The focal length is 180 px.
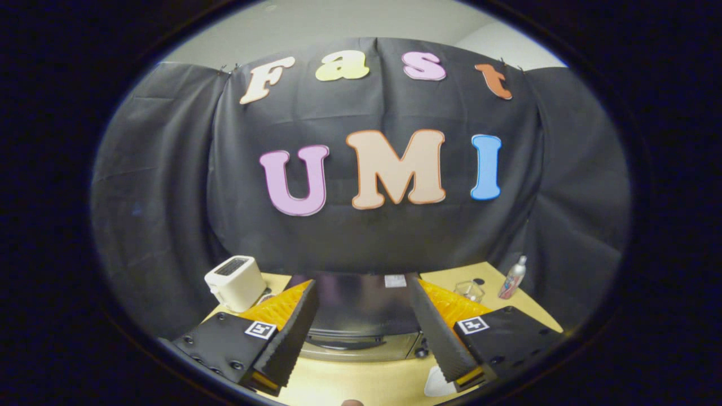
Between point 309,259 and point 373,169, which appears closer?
point 373,169

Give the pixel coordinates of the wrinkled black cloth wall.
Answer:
[169, 197]

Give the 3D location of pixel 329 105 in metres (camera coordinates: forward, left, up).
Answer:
(0.605, 0.141, 0.470)

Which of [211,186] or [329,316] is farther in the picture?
[211,186]

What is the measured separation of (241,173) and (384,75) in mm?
786

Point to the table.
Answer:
(361, 383)

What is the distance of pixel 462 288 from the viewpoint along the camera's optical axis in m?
0.510

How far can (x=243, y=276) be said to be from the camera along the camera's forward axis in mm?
470

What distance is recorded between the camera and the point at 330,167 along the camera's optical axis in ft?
2.181

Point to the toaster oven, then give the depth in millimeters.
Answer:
[361,321], 276 millimeters

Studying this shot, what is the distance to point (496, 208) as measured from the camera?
689 millimetres

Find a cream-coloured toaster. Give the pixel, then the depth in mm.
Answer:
(235, 282), 418 mm

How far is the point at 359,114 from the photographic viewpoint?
0.612 m

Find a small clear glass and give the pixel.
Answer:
(469, 290)

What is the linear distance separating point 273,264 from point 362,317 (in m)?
0.666

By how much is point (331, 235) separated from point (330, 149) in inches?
15.28

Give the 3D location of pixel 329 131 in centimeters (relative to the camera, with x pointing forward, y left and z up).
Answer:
(63.1, 13.4, 34.1)

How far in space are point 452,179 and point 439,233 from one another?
10.25 inches

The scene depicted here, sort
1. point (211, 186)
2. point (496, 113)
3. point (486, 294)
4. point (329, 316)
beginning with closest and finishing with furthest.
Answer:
point (329, 316) < point (486, 294) < point (496, 113) < point (211, 186)

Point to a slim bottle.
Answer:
(512, 278)

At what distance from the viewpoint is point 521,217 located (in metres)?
0.704

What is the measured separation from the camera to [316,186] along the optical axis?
0.684 m

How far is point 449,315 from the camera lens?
0.264 ft
